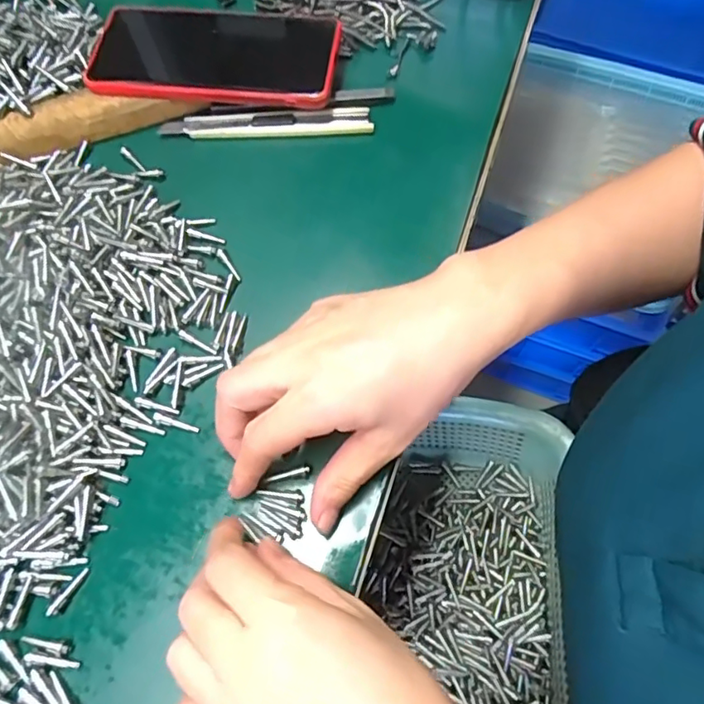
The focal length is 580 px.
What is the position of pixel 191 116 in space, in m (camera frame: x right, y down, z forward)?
(-0.108, -0.159, 0.389)

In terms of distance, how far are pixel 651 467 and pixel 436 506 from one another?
0.831 ft

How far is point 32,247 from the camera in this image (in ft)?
1.088

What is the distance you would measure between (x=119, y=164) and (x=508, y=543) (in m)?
0.378

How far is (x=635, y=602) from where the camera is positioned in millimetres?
206

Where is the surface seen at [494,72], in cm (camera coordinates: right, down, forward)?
(11.6, -22.8, 47.0)

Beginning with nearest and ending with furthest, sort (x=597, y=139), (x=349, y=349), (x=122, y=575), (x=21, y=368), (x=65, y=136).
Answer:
(x=349, y=349)
(x=122, y=575)
(x=21, y=368)
(x=65, y=136)
(x=597, y=139)

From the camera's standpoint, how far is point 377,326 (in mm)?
259

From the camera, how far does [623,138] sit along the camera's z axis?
729 mm

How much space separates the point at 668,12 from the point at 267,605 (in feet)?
5.008

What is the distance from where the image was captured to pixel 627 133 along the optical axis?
0.729m

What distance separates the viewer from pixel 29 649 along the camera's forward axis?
0.867 feet

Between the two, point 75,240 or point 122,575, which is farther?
point 75,240

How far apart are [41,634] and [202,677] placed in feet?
0.330

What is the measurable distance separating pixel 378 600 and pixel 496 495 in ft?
0.388

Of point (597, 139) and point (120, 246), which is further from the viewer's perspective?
point (597, 139)

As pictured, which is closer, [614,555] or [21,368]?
[614,555]

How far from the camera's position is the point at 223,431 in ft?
0.928

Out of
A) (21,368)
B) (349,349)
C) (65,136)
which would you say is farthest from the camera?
(65,136)

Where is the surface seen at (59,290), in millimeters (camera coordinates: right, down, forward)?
(-162, -34, 320)

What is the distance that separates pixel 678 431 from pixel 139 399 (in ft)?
0.833

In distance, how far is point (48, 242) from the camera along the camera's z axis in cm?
33.4

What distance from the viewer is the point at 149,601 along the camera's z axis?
274mm
